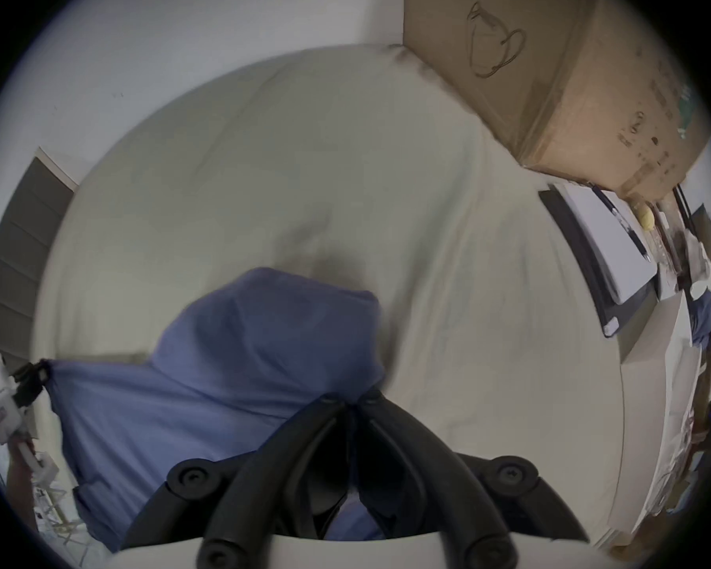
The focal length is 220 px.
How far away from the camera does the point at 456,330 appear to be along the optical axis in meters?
0.150

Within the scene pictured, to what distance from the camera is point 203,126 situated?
26.8 cm

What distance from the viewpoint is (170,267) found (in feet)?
0.576

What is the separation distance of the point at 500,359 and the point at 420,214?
0.431ft

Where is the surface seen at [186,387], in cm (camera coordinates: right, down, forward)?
(-12.8, 7.7, 12.5)

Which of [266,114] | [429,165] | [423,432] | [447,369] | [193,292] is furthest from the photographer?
[266,114]

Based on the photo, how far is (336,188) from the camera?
0.616ft

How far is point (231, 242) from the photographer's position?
0.177 meters

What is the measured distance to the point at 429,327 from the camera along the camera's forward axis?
5.82 inches

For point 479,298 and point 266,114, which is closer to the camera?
point 479,298

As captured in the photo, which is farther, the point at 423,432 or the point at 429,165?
the point at 429,165

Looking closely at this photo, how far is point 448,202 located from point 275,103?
30.4 centimetres

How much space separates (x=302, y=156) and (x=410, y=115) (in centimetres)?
15.0

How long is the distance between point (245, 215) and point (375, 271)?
0.130 metres

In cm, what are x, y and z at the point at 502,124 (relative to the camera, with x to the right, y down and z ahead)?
(18.8, -20.5, 19.9)

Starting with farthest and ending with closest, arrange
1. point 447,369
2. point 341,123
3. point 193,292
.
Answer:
point 341,123 > point 193,292 > point 447,369

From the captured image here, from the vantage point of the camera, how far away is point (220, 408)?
0.122 meters

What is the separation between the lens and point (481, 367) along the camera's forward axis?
140mm

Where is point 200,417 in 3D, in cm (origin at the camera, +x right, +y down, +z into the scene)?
(-11.2, 9.6, 11.8)

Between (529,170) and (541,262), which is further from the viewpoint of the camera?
(529,170)

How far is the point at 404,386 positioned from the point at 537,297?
13.5cm

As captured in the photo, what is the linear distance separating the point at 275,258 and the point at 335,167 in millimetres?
105

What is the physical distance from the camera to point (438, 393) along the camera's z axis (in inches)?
5.42
